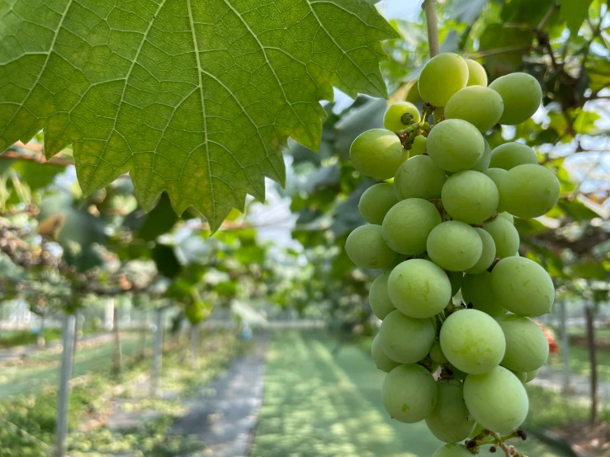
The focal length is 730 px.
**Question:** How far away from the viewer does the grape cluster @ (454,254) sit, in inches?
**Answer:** 10.9 inches

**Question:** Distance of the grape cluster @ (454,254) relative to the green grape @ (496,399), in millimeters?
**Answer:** 57 millimeters

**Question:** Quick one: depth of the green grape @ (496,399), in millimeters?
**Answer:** 274 millimeters

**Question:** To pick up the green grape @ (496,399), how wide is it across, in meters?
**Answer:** 0.022 meters

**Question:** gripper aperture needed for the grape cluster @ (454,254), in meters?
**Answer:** 0.071 meters

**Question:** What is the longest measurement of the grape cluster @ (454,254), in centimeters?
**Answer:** 15.5 centimeters

